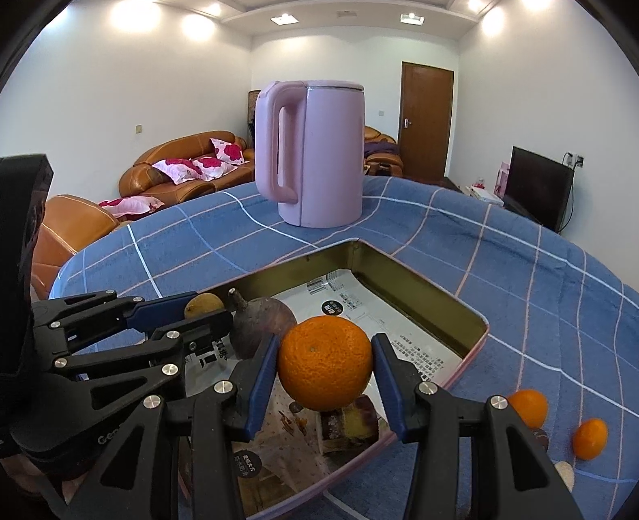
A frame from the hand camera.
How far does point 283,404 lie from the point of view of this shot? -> 14.1 cm
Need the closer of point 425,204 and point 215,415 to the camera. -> Point 215,415
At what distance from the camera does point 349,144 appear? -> 31.5 cm
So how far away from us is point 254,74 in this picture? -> 346.2 cm
